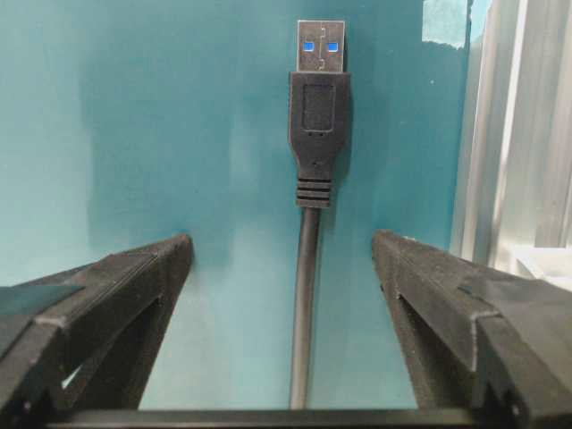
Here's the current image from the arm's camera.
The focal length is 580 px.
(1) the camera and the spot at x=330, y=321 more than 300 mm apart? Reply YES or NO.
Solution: NO
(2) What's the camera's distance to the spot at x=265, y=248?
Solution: Approximately 170 mm.
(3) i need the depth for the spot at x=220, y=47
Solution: Approximately 149 mm.
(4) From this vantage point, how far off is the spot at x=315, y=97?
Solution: That's 149 mm.
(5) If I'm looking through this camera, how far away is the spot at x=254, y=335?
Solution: Looks like 180 mm.
